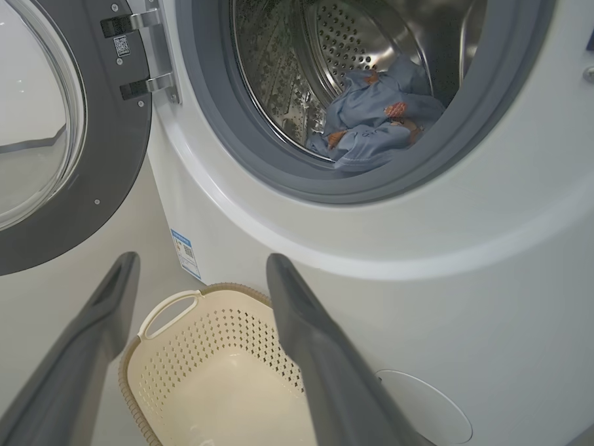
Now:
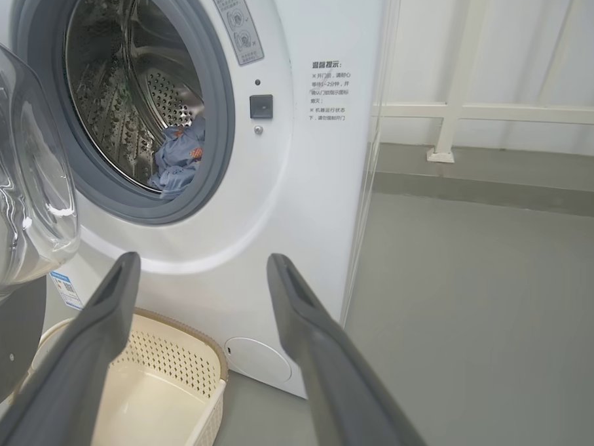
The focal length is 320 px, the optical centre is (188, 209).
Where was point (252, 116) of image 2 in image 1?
[592, 46]
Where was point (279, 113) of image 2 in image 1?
out of view
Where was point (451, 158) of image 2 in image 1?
out of view
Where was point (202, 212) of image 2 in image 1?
[411, 197]
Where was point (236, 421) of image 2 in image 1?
out of view
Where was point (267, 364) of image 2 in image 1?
[439, 419]
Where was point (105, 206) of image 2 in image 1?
[253, 168]
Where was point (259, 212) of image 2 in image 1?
[533, 216]
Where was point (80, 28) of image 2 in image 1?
out of view
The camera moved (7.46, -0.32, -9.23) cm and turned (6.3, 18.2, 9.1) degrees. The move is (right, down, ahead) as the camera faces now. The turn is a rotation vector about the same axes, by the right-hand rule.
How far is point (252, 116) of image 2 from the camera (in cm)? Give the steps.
Same point in image 1: (592, 46)
Lens distortion: too large to triangulate
Depth ~ 30.3 cm
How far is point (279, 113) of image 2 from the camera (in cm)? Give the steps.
Same point in image 1: out of view, so can't triangulate
Depth ~ 28.9 cm
